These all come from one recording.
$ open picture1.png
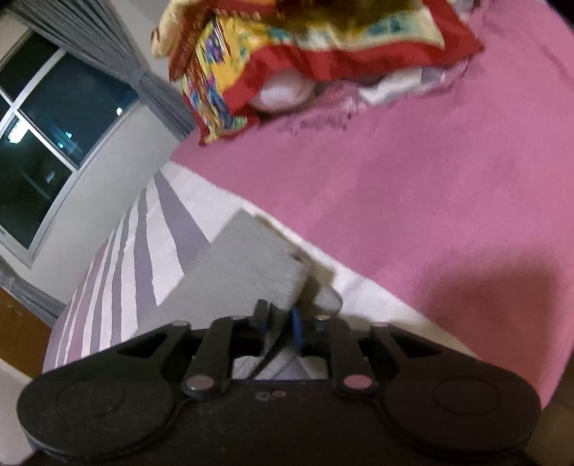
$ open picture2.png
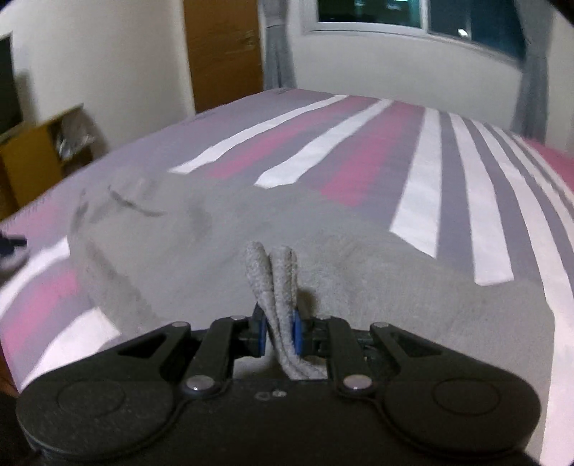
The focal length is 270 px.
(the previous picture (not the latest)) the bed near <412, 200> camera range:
16 centimetres
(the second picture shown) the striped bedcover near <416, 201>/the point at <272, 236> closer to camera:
the point at <272, 236>
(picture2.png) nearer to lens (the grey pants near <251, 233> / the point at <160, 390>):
the point at <160, 390>
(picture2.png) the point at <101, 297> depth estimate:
22 centimetres
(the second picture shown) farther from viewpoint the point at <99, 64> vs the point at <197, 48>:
the point at <197, 48>
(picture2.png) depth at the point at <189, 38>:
177 centimetres
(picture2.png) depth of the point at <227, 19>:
156 centimetres
